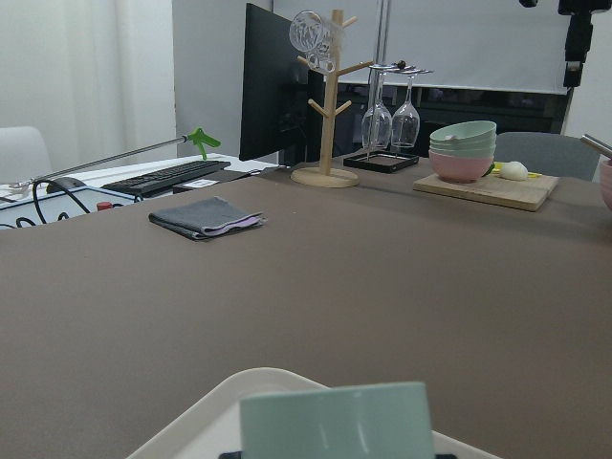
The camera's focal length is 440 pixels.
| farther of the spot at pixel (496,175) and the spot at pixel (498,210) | the spot at pixel (496,175) |
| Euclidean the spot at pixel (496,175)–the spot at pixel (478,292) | 642mm |
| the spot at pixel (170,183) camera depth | 1235mm |
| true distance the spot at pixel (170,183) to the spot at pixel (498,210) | 847mm |
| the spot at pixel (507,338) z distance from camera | 396mm |
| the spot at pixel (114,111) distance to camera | 2558mm |
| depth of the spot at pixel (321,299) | 448mm |
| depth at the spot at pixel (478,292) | 483mm |
